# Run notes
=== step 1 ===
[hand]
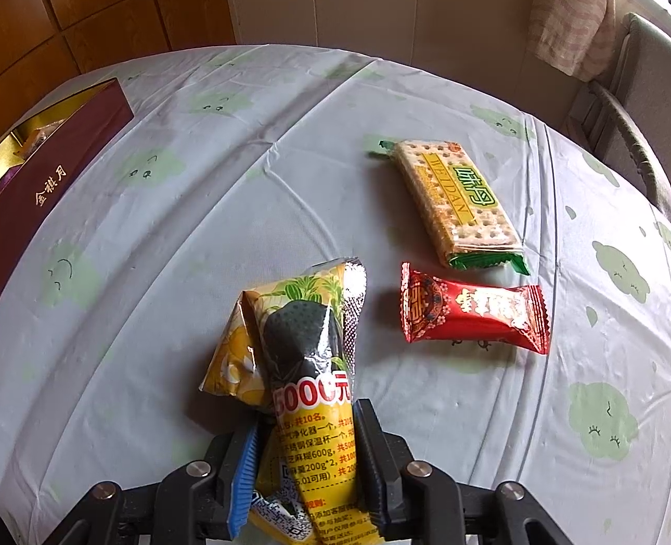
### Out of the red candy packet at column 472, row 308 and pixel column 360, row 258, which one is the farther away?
Pixel column 360, row 258 is deeper.

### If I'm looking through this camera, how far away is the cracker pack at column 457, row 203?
I'd say 15.8 cm.

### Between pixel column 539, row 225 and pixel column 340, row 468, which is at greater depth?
That would be pixel column 539, row 225.

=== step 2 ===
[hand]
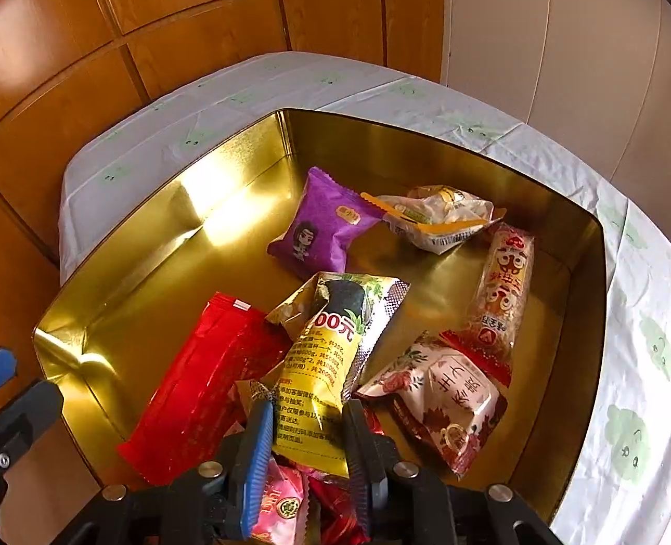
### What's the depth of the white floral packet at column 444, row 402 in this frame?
Somewhere near 12.6 cm.

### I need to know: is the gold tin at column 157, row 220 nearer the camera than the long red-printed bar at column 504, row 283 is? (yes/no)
no

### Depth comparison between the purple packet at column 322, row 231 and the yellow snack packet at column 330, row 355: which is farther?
The purple packet, I'd say.

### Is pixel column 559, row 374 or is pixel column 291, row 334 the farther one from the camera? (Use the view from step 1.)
Pixel column 559, row 374.

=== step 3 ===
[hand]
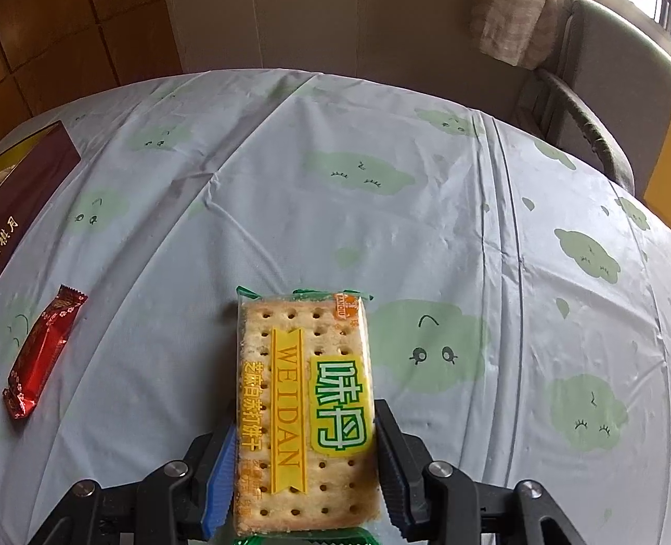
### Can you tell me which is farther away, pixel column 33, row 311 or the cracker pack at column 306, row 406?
Pixel column 33, row 311 is more distant.

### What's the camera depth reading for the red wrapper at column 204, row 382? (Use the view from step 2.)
14.4 cm.

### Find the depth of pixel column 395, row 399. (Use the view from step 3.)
12.0 cm or so.

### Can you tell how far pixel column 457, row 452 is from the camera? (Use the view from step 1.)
About 10.9 cm.

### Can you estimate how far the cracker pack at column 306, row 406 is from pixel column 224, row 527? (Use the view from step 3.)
Best guess: 5.8 cm.

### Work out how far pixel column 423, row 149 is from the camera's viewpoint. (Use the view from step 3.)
22.8 cm.

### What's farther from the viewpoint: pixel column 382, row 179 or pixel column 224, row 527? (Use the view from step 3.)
That's pixel column 382, row 179.

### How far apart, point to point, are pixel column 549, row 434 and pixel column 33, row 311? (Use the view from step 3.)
Roughly 29.8 cm.

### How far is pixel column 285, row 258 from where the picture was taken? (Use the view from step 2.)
20.2 cm from the camera.

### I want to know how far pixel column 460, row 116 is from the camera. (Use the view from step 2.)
33.5 cm, roughly.

